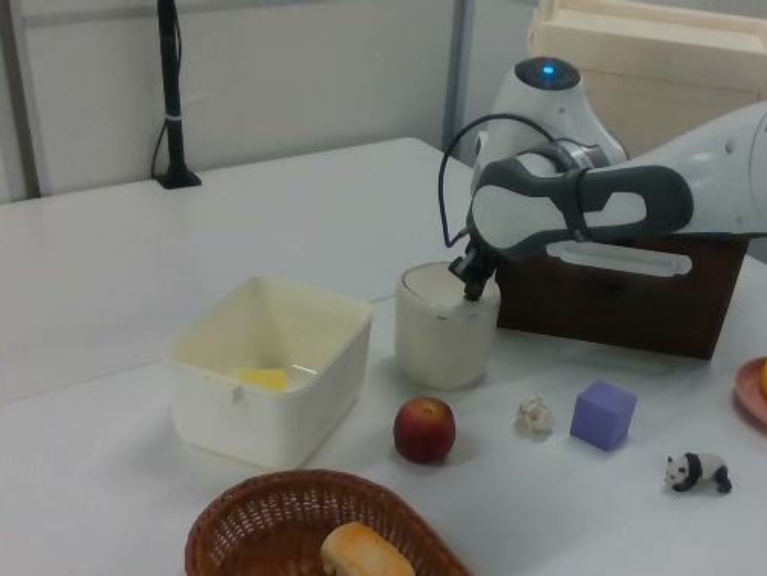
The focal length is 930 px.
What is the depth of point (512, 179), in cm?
89.7
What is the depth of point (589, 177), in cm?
83.1
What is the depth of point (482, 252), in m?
1.137
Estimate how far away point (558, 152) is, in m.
0.936
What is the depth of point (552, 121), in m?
0.955
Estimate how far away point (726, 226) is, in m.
0.785
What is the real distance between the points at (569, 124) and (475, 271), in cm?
29.6
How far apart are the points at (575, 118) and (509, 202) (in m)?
0.126
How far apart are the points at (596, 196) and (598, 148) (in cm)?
14.1
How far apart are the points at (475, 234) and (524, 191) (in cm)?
23.6
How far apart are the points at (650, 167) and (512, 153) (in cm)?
23.7
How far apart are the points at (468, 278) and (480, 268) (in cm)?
3.4
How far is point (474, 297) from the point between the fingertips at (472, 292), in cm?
1.1
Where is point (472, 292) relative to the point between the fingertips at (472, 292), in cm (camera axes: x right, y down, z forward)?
-0.1, 0.2, -2.2
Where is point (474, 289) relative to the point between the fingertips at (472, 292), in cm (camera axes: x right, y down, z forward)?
0.1, -0.2, -2.6
